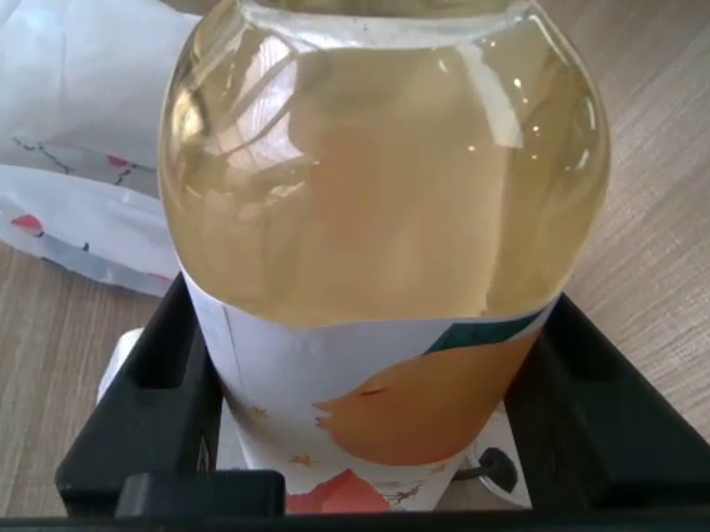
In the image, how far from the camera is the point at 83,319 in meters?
0.23

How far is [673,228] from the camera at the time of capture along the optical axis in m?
0.31

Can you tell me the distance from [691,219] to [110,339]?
33.3cm

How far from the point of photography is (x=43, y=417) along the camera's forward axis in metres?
0.19

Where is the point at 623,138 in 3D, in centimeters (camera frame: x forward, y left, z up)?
(34.5, -18.2, 8.7)

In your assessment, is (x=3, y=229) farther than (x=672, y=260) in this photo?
No

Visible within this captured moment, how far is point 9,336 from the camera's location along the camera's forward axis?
0.20 meters

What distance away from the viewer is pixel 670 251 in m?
0.31

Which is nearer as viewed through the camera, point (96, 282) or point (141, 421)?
point (141, 421)

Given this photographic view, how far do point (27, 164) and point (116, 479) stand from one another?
0.18 m

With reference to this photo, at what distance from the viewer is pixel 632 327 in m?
0.31

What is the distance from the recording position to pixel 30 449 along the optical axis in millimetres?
179

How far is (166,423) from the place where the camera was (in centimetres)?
7.7

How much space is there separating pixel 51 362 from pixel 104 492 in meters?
0.17

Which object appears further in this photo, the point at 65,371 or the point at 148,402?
the point at 65,371

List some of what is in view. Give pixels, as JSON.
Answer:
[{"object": "bottle", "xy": [385, 253]}]

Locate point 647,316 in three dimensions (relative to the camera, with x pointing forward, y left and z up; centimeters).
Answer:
(30.8, -17.6, -3.1)

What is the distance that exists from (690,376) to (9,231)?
1.206ft
